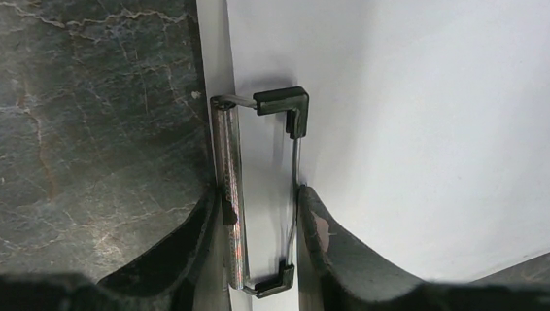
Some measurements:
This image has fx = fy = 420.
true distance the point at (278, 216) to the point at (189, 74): 70 millimetres.
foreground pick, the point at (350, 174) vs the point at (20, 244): The point at (20, 244).
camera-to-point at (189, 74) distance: 119 millimetres.
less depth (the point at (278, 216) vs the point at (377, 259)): The point at (377, 259).
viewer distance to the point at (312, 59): 129 millimetres.
